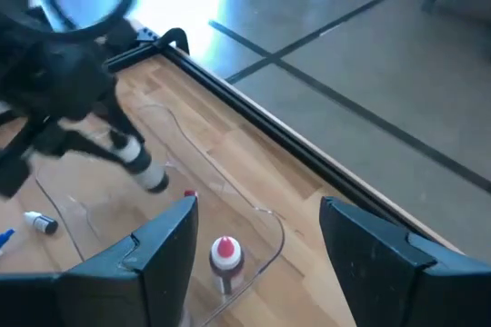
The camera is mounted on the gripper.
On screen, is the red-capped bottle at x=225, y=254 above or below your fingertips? The red-capped bottle at x=225, y=254 appears below the fingertips in the picture.
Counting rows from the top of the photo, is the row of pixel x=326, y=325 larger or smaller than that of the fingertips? The row number is larger for pixel x=326, y=325.
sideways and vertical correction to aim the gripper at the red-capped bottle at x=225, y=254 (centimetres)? 2.2 centimeters left and 11.2 centimeters down, roughly.
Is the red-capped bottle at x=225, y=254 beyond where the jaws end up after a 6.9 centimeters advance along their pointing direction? Yep.
